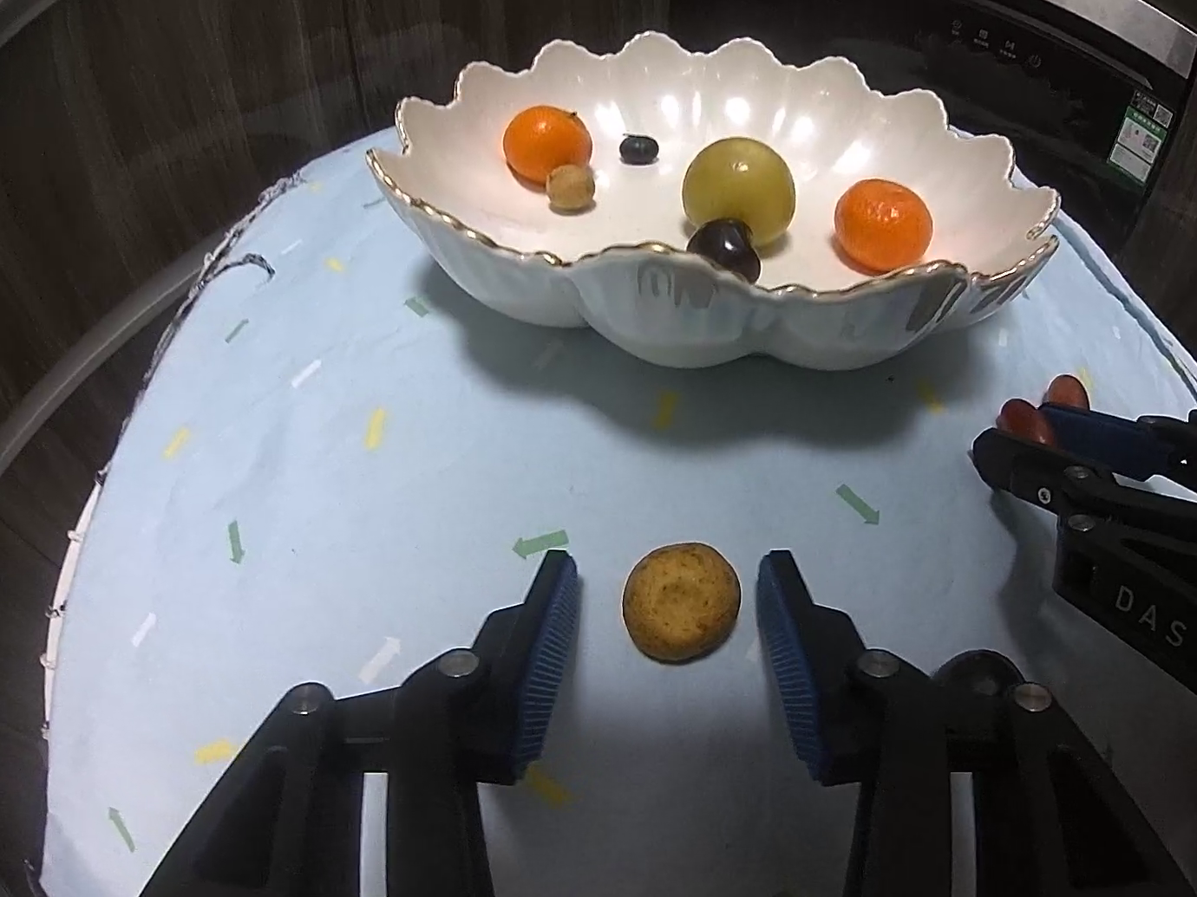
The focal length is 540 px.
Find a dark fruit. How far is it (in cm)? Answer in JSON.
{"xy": [723, 239], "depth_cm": 18.3}
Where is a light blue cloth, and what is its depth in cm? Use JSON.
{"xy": [656, 841], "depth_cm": 9.1}
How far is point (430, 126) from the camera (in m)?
0.19
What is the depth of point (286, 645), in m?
0.11
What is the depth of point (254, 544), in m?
0.13
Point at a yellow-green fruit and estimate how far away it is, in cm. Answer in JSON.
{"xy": [738, 177], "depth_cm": 18.9}
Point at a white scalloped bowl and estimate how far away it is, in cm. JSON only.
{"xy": [612, 267], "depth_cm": 10.7}
